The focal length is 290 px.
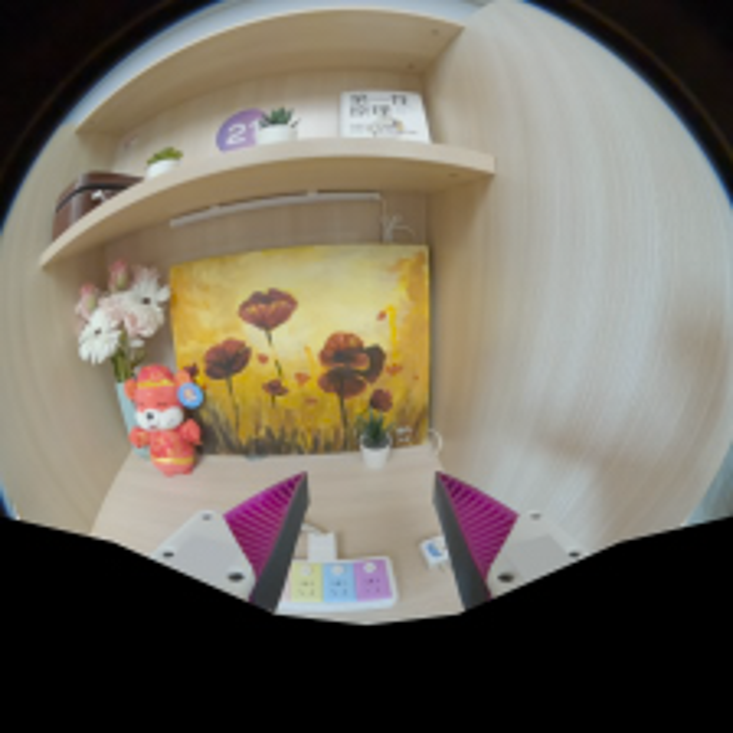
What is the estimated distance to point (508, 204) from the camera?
0.812ft

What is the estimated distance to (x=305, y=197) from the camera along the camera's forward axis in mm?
430

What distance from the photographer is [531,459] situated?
255 millimetres

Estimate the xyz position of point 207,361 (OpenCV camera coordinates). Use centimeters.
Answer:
(-30.3, -0.8, 48.5)

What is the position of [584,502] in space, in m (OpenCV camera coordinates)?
(0.186, 0.118, 0.168)

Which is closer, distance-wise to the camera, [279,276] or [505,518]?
[505,518]

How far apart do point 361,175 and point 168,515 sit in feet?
2.12

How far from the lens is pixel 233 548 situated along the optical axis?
0.07m

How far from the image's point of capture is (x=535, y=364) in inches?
9.86

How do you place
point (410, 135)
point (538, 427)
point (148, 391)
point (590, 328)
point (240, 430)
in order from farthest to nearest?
point (240, 430)
point (148, 391)
point (410, 135)
point (538, 427)
point (590, 328)

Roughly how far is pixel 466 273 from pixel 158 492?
0.69 metres

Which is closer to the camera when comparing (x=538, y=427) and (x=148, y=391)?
(x=538, y=427)

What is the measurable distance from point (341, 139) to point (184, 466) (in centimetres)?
60.4

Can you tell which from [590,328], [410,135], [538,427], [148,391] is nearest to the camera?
[590,328]

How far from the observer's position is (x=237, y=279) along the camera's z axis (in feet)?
1.50

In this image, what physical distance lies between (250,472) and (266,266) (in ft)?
1.29

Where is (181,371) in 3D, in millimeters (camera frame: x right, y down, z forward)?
(-358, 11, 469)

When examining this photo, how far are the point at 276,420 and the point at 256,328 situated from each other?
0.585 feet

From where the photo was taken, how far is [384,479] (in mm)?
502

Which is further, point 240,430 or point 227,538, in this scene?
point 240,430

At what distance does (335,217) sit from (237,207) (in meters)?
0.18

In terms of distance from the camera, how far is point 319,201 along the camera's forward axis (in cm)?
45.2

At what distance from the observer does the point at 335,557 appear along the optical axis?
12.65 inches
